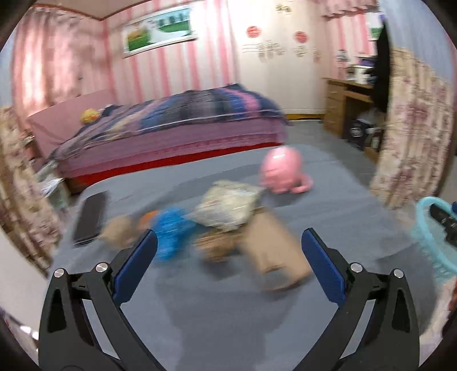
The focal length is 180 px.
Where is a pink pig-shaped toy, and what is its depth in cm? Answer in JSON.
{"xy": [282, 171], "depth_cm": 31.7}
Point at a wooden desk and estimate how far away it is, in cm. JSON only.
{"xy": [342, 105], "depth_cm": 160.5}
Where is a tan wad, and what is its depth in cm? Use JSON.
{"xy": [117, 231], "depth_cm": 24.3}
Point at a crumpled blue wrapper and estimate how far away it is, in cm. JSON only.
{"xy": [171, 228], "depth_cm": 24.1}
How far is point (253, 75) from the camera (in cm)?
215.1
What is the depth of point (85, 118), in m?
1.64
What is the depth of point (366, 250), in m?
0.20
